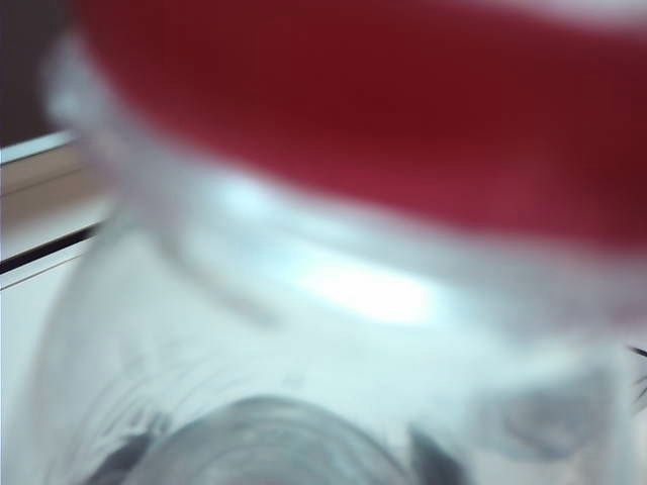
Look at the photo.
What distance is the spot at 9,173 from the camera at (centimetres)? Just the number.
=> 41.3
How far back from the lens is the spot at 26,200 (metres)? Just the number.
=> 0.389
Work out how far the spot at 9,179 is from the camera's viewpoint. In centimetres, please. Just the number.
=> 40.8
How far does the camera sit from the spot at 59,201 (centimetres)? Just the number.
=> 39.2
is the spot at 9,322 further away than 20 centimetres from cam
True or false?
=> true
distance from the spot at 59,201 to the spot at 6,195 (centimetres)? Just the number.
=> 4.6
